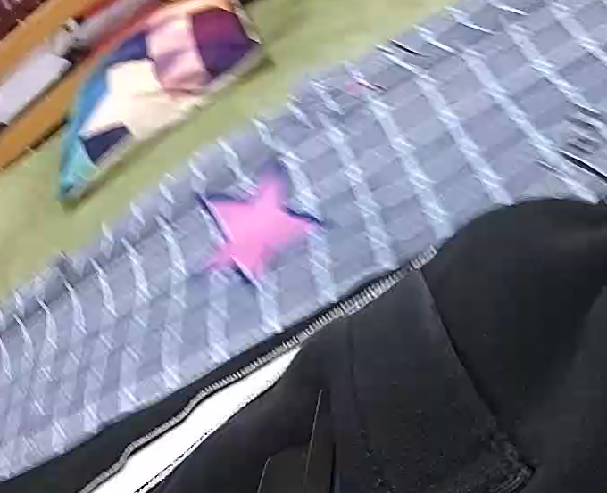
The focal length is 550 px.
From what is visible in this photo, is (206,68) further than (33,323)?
Yes

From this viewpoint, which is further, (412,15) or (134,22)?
(134,22)

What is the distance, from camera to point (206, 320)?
39.7 cm

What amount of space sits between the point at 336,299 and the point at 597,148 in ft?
0.629

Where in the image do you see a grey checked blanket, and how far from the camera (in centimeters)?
(449, 123), 39.6 centimeters

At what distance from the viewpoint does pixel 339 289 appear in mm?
348

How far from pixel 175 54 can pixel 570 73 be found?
55.6cm

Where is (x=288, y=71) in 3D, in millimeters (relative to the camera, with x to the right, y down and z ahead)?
(-21, -217, 664)

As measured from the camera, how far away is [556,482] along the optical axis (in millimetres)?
76

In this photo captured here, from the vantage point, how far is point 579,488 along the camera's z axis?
0.074m

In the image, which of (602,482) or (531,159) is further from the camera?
(531,159)

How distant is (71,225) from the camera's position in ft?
2.335

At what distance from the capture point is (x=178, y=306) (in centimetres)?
43.0

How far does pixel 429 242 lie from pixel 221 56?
19.33 inches

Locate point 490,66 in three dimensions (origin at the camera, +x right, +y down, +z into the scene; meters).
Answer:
(0.144, -0.143, 0.399)

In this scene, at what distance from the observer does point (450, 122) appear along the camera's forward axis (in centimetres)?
39.7

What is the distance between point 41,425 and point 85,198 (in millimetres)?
399

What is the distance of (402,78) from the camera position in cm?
44.7
